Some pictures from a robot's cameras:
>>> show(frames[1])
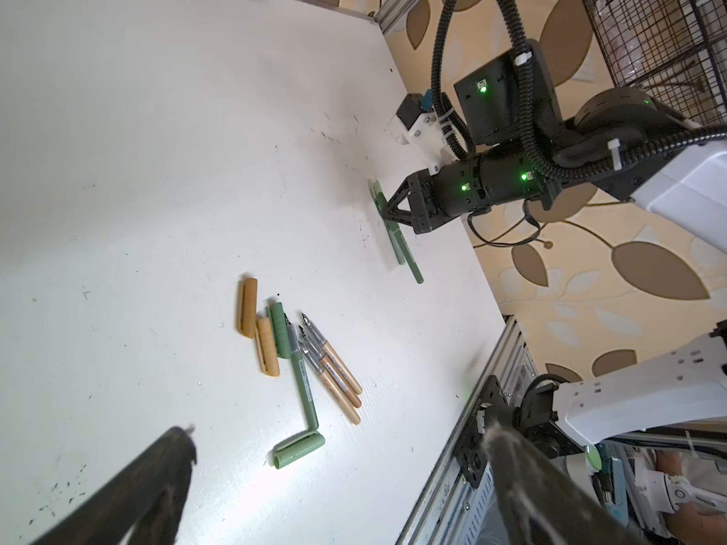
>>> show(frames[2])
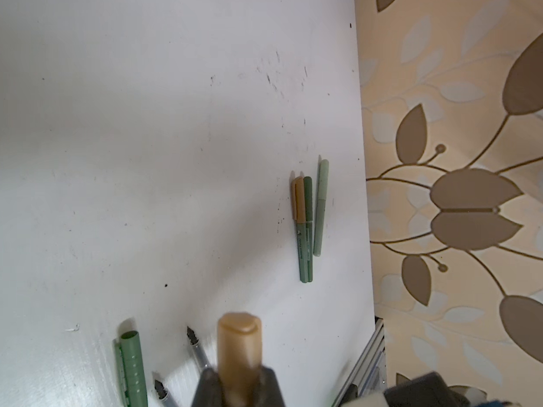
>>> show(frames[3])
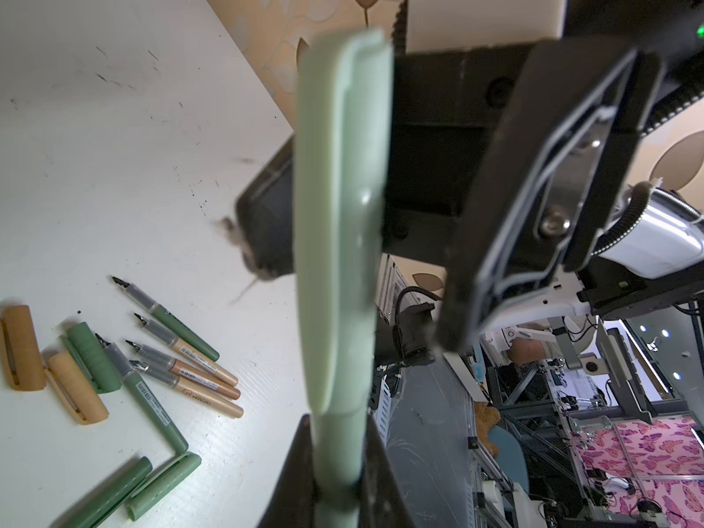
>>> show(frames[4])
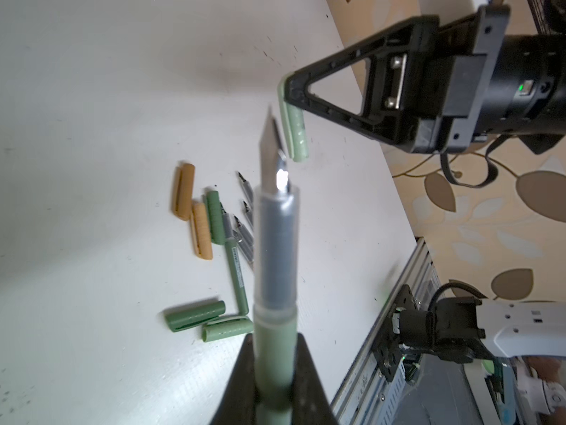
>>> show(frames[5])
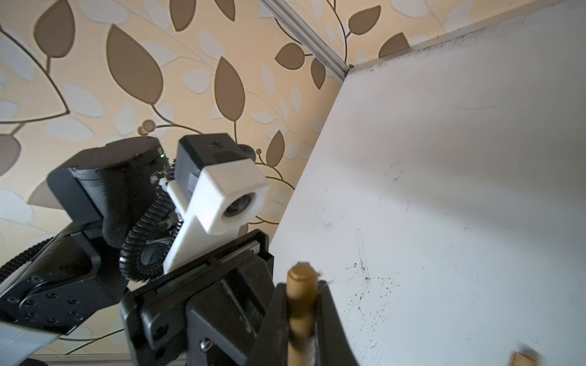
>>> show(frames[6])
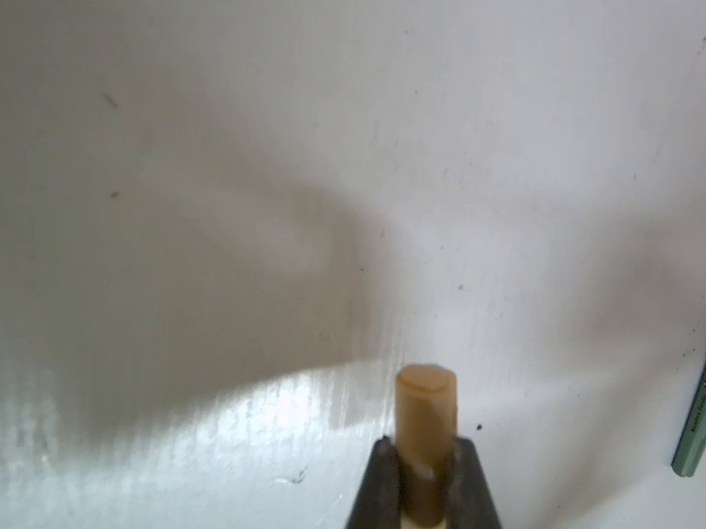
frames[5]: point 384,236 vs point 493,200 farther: point 384,236
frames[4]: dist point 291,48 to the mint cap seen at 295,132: 367 millimetres
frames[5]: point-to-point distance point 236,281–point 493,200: 303 millimetres
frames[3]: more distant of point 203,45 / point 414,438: point 414,438
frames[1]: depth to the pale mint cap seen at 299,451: 304 millimetres
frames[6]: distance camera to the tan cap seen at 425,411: 81 millimetres
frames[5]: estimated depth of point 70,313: 167 millimetres
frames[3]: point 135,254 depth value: 283 millimetres
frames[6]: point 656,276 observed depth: 175 millimetres
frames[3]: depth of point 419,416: 643 millimetres
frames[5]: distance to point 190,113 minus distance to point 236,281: 398 millimetres
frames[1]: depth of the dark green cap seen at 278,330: 321 millimetres
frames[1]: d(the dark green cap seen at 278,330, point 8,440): 202 millimetres
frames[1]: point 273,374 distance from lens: 306 millimetres
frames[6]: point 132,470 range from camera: 103 millimetres
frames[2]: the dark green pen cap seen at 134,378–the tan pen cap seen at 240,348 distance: 168 millimetres
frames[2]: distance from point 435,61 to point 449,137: 136 millimetres
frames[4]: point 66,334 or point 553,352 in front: point 66,334
